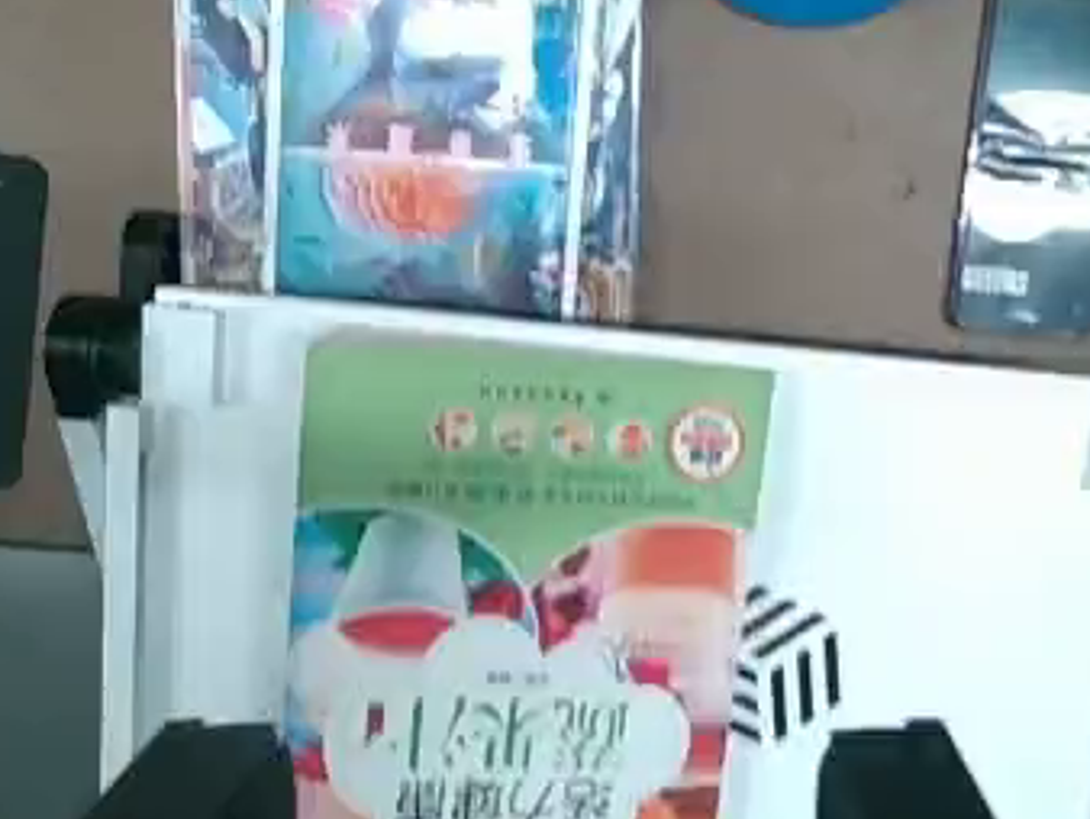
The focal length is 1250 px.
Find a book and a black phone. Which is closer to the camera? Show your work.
Book: at (524, 523), depth ≈ 45.9 cm
Black phone: at (1069, 33), depth ≈ 56.3 cm
Depths: 45.9 < 56.3
Closer to the camera: book
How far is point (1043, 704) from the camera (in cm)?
49.8
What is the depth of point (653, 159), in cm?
58.1
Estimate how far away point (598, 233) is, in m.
0.579
